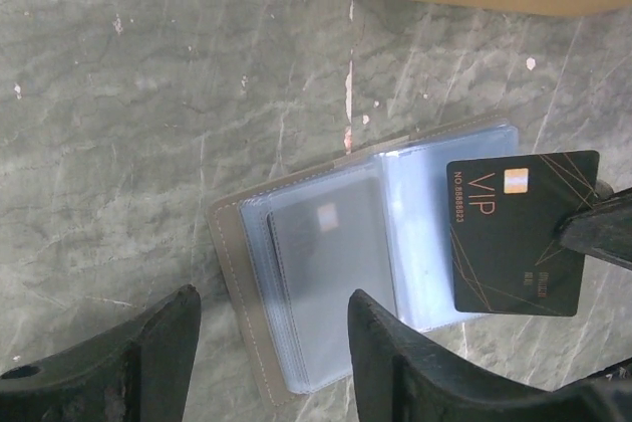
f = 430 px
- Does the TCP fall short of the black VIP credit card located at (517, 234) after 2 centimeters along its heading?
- Yes.
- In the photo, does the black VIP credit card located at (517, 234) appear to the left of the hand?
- No.
